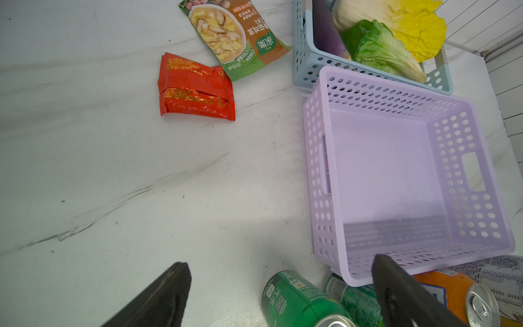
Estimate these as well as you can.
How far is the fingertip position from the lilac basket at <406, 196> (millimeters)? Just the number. 370
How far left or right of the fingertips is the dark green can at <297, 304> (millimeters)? 27 to the right
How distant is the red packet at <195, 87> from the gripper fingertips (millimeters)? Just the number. 230
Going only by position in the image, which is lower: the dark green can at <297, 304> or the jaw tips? the dark green can at <297, 304>
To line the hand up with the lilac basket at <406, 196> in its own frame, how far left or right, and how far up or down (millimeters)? 265 to the right, 124 down
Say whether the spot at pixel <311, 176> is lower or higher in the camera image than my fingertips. higher
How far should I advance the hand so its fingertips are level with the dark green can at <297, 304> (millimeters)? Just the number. 36
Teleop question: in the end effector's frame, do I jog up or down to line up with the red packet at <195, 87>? up
